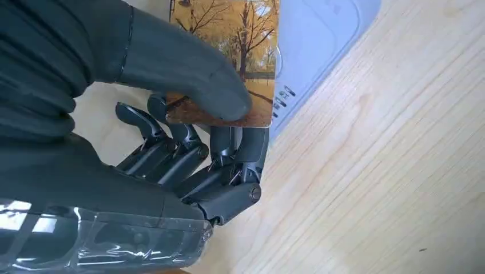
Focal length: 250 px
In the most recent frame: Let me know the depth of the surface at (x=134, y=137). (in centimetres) About 21.8cm
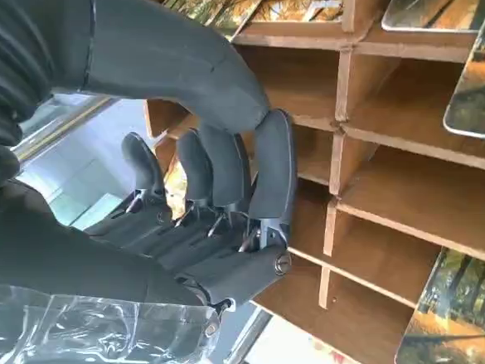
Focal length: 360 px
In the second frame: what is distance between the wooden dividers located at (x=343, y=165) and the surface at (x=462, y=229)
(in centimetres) About 4.2cm
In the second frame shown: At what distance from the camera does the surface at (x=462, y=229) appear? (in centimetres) About 10.4cm
